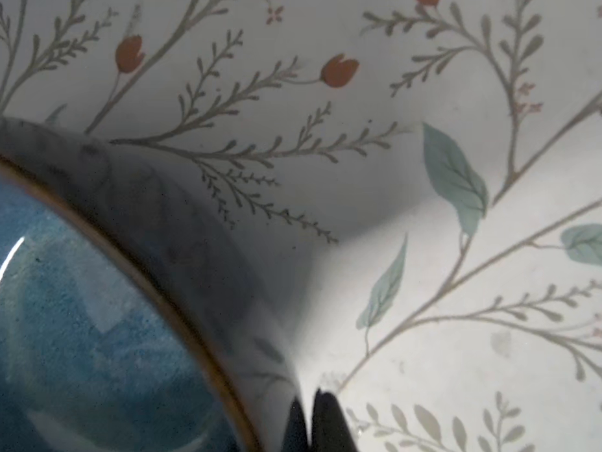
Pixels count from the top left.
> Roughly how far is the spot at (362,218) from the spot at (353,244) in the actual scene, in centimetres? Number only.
0.8
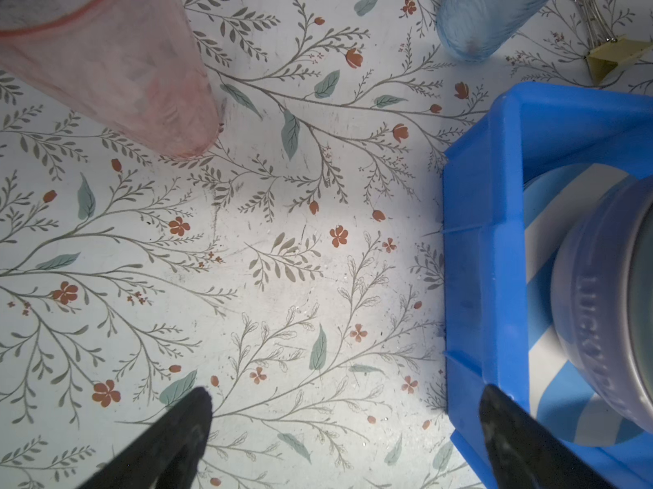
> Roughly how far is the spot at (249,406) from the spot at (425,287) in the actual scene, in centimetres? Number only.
17.3
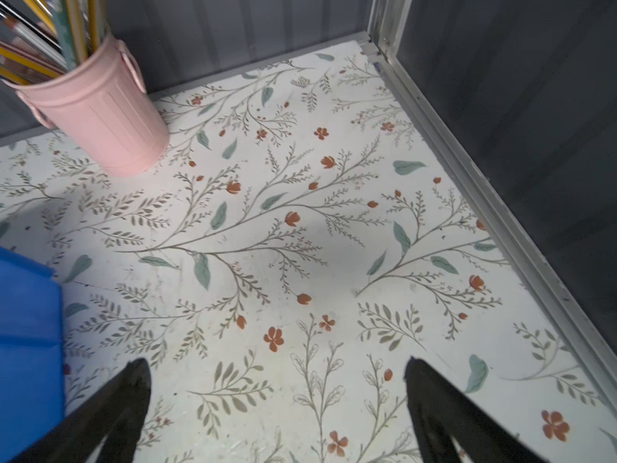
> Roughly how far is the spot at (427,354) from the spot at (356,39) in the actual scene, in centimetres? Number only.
40.5
